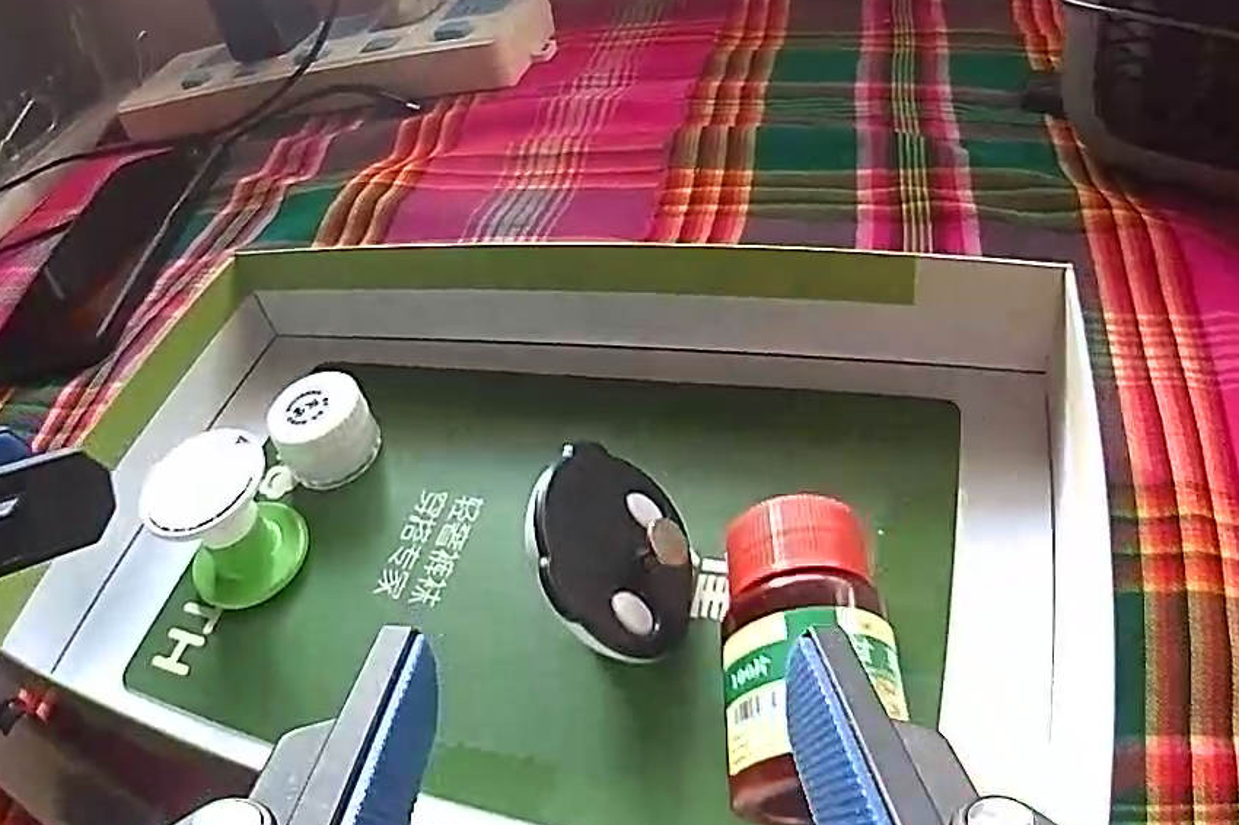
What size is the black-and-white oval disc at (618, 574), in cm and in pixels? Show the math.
Physical size ≈ 4.7 cm
Edge pixels: (571, 441), (649, 661)
Apparent size = sqrt((649 - 571)^2 + (661 - 441)^2) = 233 px
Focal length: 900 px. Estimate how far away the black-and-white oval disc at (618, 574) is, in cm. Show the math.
Depth = focal length * physical size / apparent size = 900 * 4.7 / 233 = 18.2 cm
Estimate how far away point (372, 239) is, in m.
0.321
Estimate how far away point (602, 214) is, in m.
0.303
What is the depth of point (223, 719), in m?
0.187
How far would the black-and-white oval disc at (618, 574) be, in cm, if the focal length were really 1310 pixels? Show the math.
Depth = focal length * physical size / apparent size = 1310 * 4.7 / 233 = 26.4 cm
